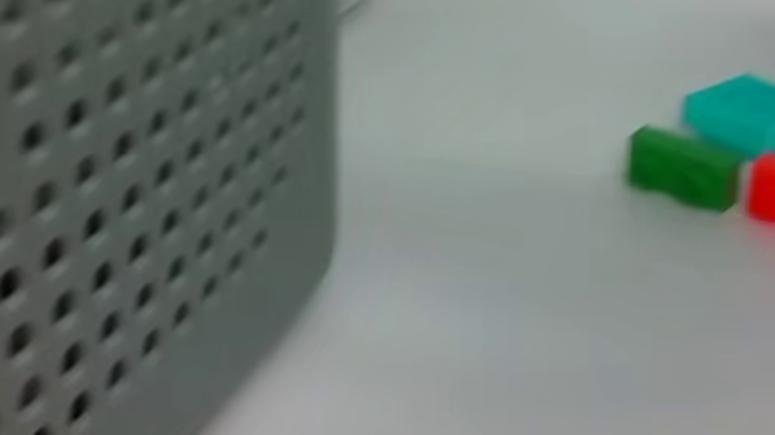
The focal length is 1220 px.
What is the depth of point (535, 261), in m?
0.325
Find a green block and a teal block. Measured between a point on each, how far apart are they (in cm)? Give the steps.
Green block: at (683, 167), depth ≈ 34.9 cm
Teal block: at (753, 117), depth ≈ 37.6 cm
Gap across the image ≈ 3.2 cm
Depth gap = 37.6 − 34.9 = 2.7 cm
Total distance = √(gap across the image² + depth gap²) = √(3.2² + 2.7²) = 4.2 cm
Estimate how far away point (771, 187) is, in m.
0.339
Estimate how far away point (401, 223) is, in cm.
34.3
